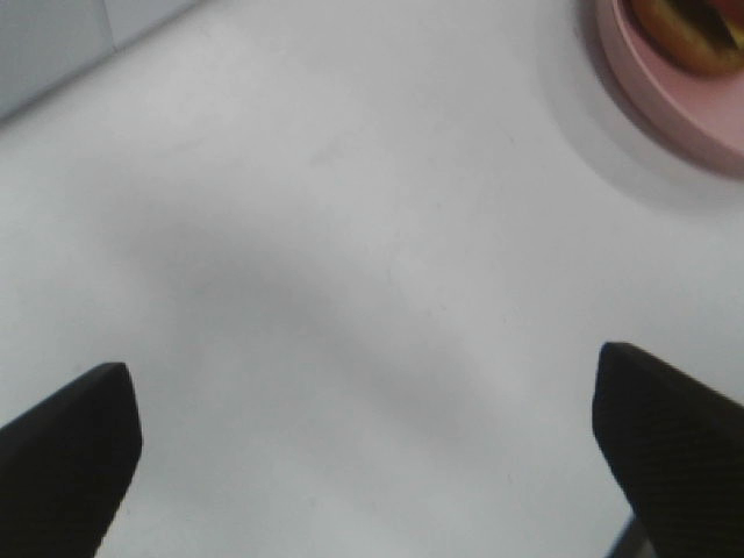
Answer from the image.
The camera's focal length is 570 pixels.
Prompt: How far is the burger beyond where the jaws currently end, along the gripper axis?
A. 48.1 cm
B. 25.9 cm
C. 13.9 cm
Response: B. 25.9 cm

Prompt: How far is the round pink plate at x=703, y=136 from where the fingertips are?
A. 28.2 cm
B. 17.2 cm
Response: A. 28.2 cm

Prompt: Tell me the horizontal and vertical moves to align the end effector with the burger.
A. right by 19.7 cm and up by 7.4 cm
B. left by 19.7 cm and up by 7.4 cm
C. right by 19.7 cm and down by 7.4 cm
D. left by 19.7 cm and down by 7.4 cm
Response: A. right by 19.7 cm and up by 7.4 cm

